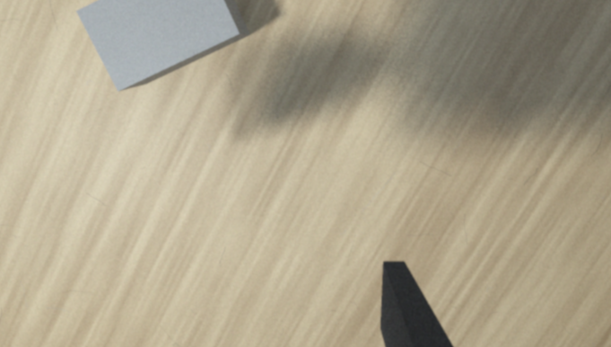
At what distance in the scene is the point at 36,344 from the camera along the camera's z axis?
315mm

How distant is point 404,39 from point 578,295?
6.75 inches

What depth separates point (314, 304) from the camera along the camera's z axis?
30.6 centimetres

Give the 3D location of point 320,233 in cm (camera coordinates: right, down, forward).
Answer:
(0.8, 3.2, 29.6)

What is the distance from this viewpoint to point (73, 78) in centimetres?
27.8

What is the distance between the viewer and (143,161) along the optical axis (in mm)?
288

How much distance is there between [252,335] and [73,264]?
10.7 cm

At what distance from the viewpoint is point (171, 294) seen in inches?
12.05

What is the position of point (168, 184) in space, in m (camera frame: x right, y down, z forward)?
(-0.074, 0.006, 0.291)

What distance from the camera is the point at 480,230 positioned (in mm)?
295

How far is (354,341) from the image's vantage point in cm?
31.1

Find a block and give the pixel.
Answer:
(163, 21)

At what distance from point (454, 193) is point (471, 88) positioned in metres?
0.056

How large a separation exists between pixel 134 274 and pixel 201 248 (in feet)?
0.138

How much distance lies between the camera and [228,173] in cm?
28.9
